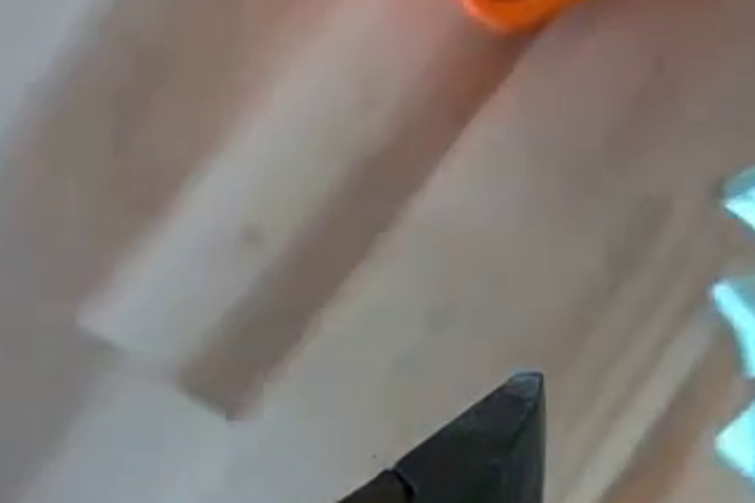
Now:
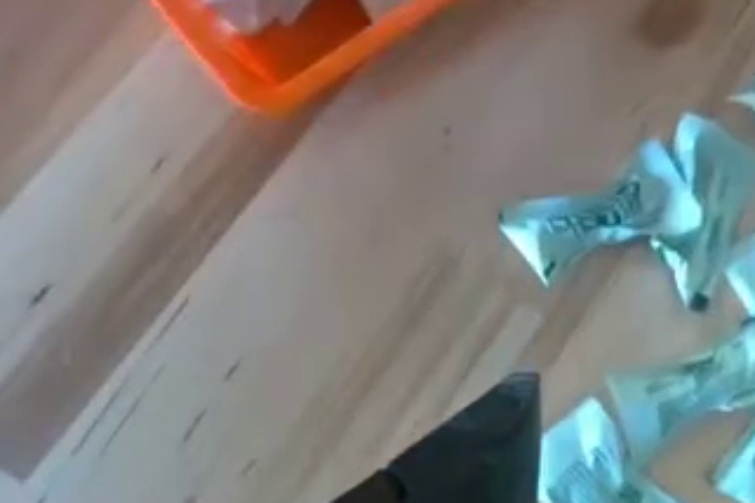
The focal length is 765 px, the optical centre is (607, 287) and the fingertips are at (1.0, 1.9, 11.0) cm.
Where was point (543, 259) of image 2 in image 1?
out of view
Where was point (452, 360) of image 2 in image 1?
[663, 316]
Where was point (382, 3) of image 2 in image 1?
out of view
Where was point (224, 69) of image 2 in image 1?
out of view
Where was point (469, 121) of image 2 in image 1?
[685, 51]
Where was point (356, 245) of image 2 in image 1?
[566, 189]
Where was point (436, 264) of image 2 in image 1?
[648, 211]
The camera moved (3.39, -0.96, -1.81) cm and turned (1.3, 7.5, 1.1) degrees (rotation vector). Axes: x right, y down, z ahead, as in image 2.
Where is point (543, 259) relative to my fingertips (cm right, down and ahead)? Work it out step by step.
In image 1: out of view, so can't triangulate
Depth by eye ≈ 23.1 cm
Right of the camera = (x - centre x) · depth / focal length = (543 - 607) · 23.1 / 765 = -1.9 cm
Down from the camera = (y - centre y) · depth / focal length = (259 - 287) · 23.1 / 765 = -0.8 cm
Offset = (right, down, depth) - fingertips = (-1.9, -0.8, 23.1) - (1.0, 1.9, 11.0) = (-2.9, -2.7, 12.1) cm
Between the fingers? no
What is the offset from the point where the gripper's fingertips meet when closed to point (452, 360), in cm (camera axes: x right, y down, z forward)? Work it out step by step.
In image 1: (663, 316)
Lens distortion: small
Corrected for the turn = (663, 316) rotated by (-1.3, -7.5, -1.1) degrees = (563, 333)
Shift in x = 563 - 452 = 111 px
Pixels from centre = 563 - 607 = -44 px
Depth = (focal length · move right - pixels from centre · move ahead) / shift = (765 · 3.39 - (-44) · (-1.81)) / 111 = (2593.35 - 79.64) / 111 = 2513.71 / 111 = 22.6 cm
Right of the camera = (x - centre x) · depth / focal length = (452 - 607) · 22.6 / 765 = -4.6 cm
Down from the camera = (y - centre y) · depth / focal length = (360 - 287) · 22.6 / 765 = 2.2 cm
Offset = (right, down, depth) - fingertips = (-4.6, 2.2, 22.6) - (1.0, 1.9, 11.0) = (-5.6, 0.3, 11.6) cm
Between the fingers? no
